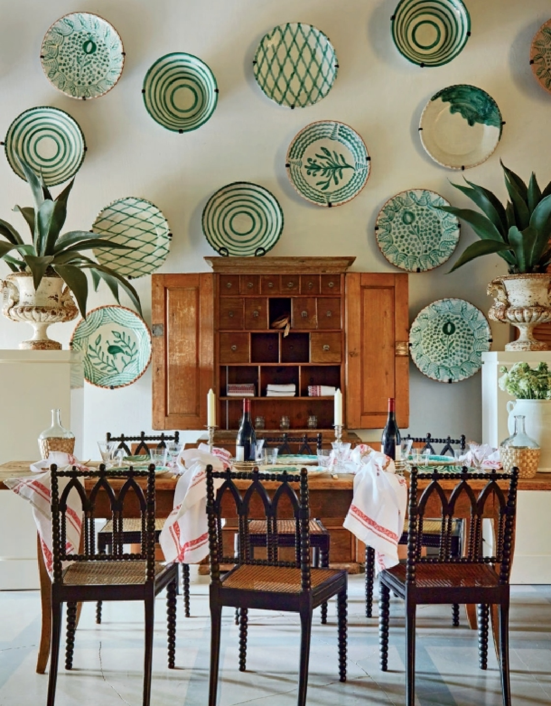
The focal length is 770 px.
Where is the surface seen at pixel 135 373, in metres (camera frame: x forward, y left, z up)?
(5.07, 0.93, -0.14)

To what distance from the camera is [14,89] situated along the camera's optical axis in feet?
16.8

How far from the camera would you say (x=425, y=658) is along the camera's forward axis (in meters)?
3.07

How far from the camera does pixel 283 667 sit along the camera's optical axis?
299 cm

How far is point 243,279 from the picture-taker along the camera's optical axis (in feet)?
15.7

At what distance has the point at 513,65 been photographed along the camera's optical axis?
5164 millimetres

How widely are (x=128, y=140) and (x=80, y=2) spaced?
0.97 meters

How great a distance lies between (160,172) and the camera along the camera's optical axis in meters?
5.13

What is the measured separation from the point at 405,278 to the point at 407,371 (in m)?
0.57

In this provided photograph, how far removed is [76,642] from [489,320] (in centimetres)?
328

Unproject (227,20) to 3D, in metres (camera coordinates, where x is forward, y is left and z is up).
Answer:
(5.14, 0.32, 2.23)

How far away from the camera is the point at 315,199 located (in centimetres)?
511

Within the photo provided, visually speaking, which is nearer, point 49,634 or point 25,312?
point 49,634

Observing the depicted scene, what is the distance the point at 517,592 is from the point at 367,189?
270 cm

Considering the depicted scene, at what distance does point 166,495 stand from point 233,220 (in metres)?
2.59

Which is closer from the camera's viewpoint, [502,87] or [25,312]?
[25,312]

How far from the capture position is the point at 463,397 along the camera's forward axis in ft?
16.9

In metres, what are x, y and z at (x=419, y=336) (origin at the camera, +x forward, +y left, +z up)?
(5.10, -0.96, 0.11)

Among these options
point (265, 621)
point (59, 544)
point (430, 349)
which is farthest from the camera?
point (430, 349)

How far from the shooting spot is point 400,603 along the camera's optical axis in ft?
12.5

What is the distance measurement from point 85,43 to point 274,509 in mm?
3846

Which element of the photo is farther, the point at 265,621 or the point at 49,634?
the point at 265,621

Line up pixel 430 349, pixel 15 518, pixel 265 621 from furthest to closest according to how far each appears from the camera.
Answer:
1. pixel 430 349
2. pixel 15 518
3. pixel 265 621
